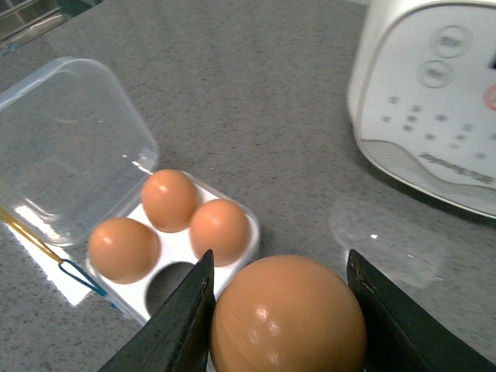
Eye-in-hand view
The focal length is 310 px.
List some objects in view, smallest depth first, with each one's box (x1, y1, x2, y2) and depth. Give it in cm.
1. white appliance: [348, 0, 496, 218]; 18.2 cm
2. white egg tray: [86, 172, 260, 325]; 20.0 cm

